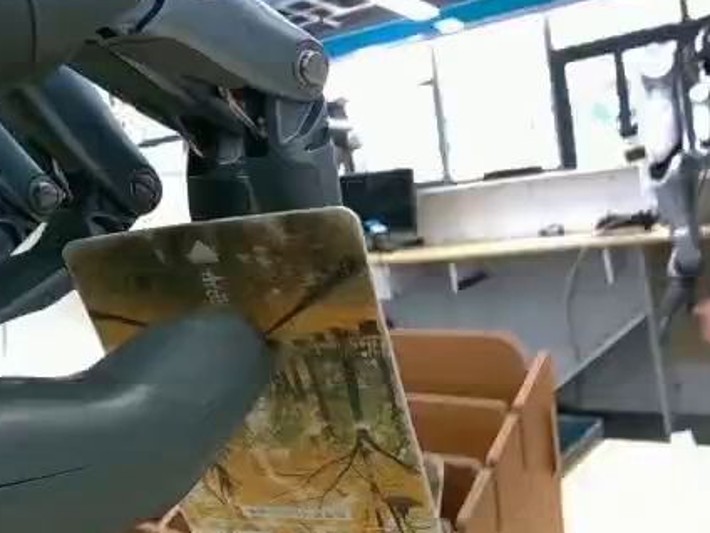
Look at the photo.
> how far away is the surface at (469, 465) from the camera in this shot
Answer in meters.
0.231 meters
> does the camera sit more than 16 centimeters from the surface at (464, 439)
yes
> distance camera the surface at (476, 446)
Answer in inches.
10.3 inches
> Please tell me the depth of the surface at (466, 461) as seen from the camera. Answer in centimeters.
23.3 centimeters
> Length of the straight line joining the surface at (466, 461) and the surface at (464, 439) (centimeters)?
3.3 centimeters
